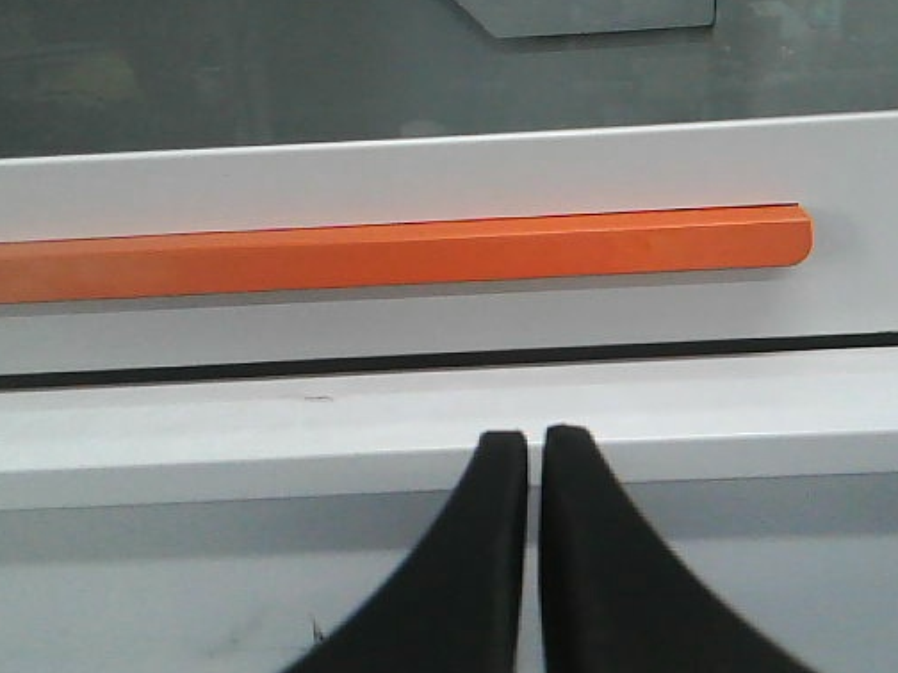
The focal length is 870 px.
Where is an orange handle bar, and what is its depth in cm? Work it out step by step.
Position in the image: (392, 255)
Endpoints: (386, 225), (389, 285)
Apparent size = √((389 − 386)² + (285 − 225)²) = 60 px
Real size ≈ 2.9 cm
Distance = focal length × real size / apparent size = 870 × 2.9 / 60 = 42.0 cm
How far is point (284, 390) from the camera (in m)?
0.415
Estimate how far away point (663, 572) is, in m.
0.078
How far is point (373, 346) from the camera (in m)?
0.423
